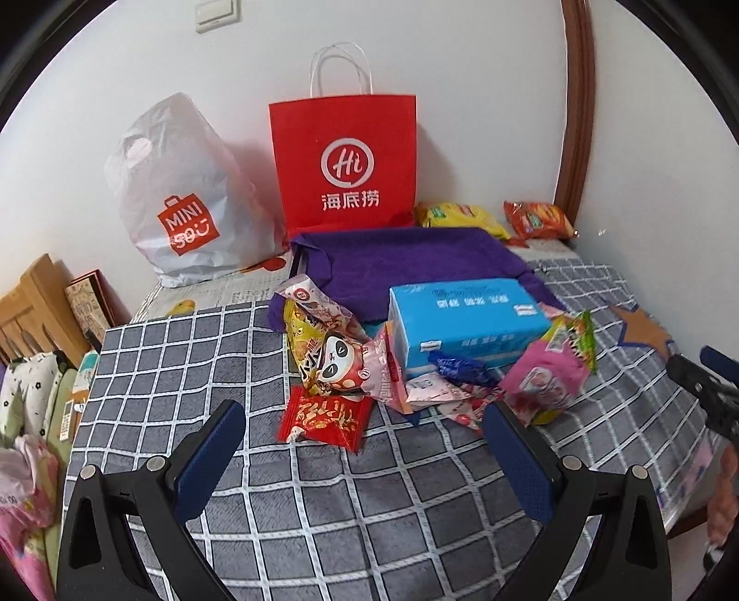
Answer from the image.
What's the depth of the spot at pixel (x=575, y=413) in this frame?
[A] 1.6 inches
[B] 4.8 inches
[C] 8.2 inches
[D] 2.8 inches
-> [C] 8.2 inches
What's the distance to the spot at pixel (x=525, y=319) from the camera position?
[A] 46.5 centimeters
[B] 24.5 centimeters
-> [B] 24.5 centimeters
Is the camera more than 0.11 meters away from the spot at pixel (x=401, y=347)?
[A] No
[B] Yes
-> [B] Yes
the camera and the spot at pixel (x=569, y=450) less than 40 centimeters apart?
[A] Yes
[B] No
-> [A] Yes
